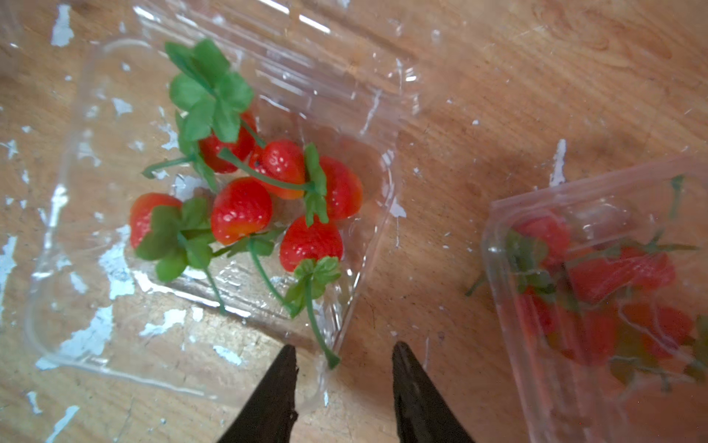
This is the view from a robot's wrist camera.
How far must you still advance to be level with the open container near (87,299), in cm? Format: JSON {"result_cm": 2.2}
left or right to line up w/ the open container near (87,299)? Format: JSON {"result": "left"}
